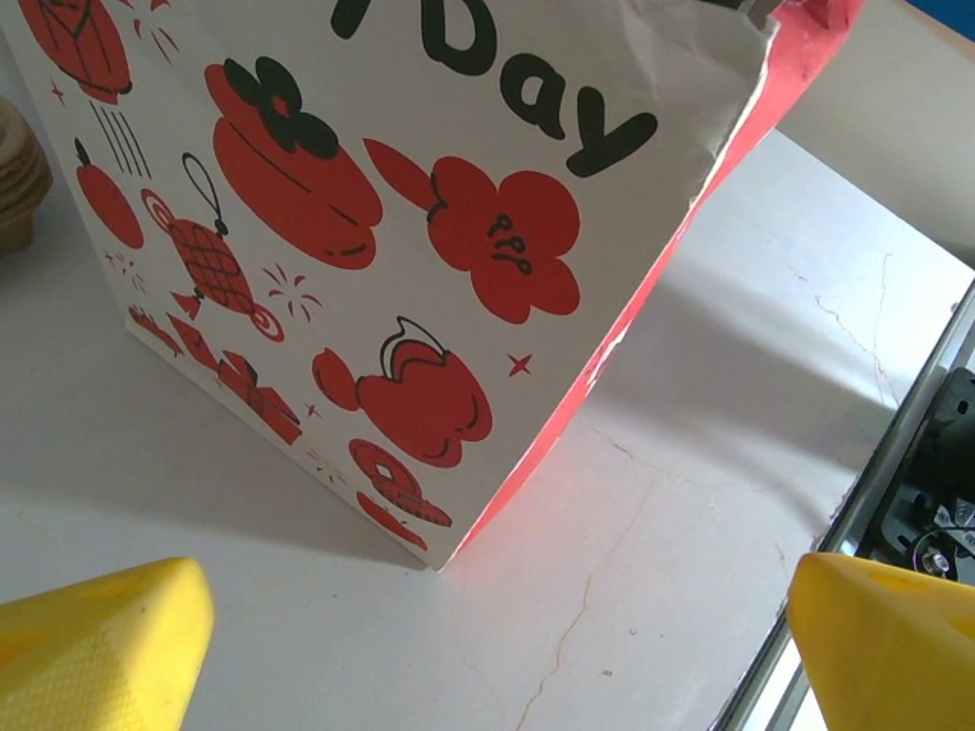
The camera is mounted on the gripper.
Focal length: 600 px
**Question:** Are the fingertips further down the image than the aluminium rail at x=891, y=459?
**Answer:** Yes.

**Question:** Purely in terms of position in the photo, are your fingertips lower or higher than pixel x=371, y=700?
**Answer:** Higher.

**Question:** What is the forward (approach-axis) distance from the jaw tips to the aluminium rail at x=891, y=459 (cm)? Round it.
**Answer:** About 27cm.

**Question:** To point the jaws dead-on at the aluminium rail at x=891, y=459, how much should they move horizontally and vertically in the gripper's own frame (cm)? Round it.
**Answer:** 27cm to the right, then 16cm down.

